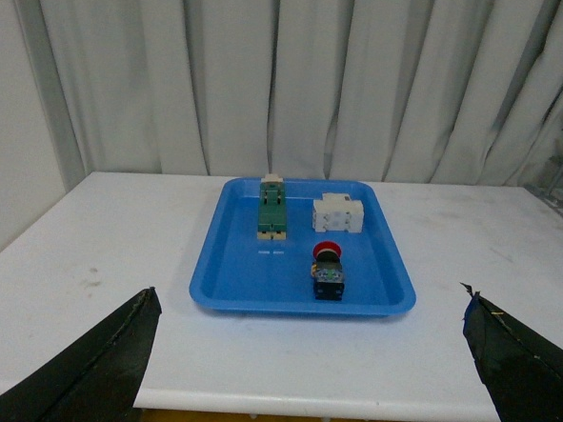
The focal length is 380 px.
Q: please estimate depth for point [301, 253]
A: Roughly 21.4in from the viewpoint.
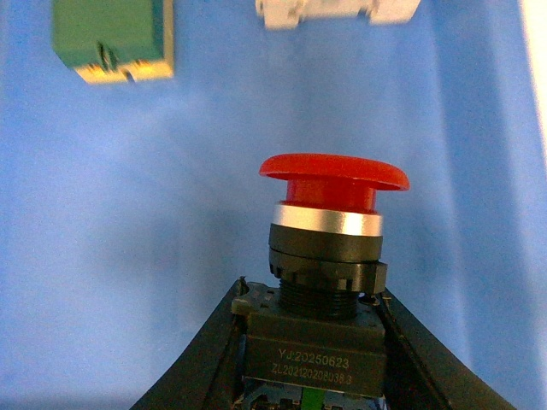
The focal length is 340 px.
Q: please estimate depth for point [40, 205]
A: Roughly 6.4in from the viewpoint.
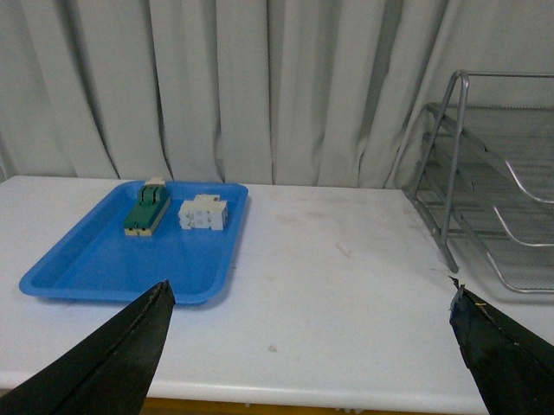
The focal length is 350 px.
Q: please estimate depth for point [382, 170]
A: Roughly 28.3in from the viewpoint.
